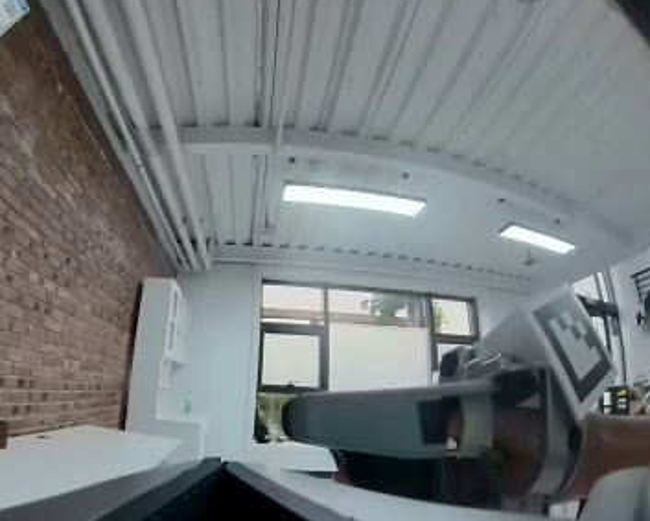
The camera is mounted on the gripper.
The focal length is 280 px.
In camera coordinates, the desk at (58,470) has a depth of 39 centimetres.
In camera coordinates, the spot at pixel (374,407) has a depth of 12 centimetres.
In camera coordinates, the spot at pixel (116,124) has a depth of 153 centimetres.
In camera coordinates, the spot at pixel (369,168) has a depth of 270 centimetres.
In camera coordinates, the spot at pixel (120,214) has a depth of 167 centimetres.
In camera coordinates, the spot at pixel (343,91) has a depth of 199 centimetres.
